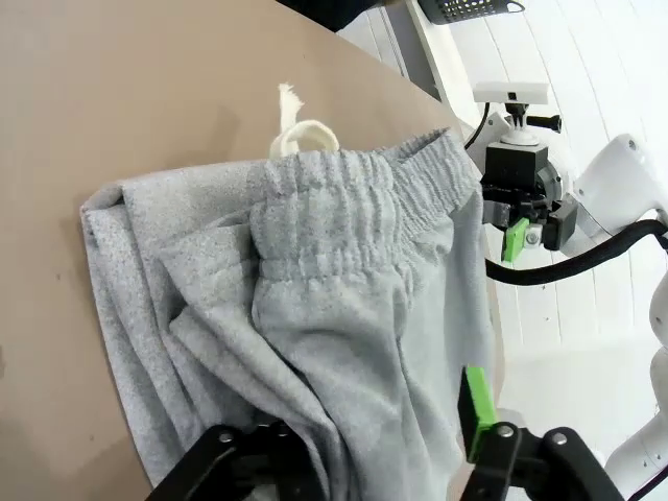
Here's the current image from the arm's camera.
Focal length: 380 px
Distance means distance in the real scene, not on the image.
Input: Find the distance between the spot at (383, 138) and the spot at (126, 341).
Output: 296 millimetres
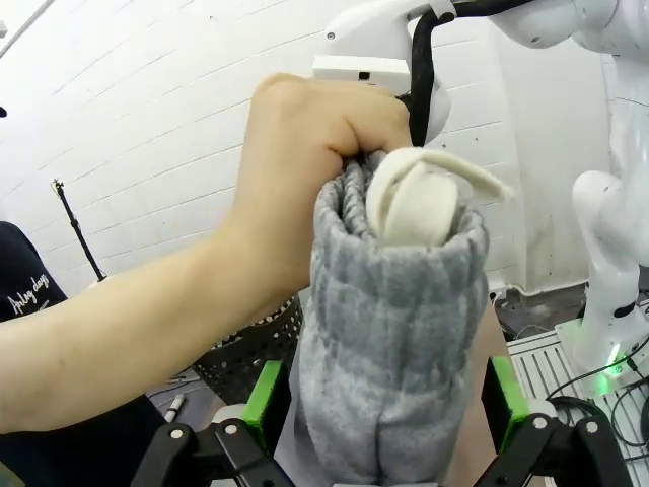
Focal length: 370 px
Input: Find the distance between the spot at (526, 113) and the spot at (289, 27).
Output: 1204 millimetres
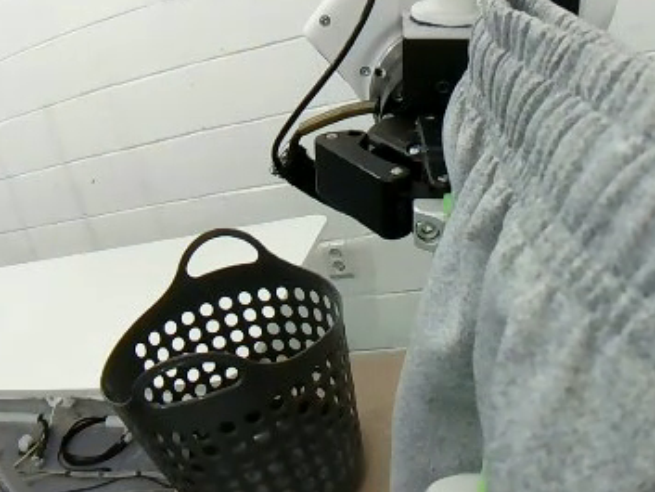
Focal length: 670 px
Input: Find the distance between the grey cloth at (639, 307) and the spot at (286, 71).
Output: 1779 millimetres
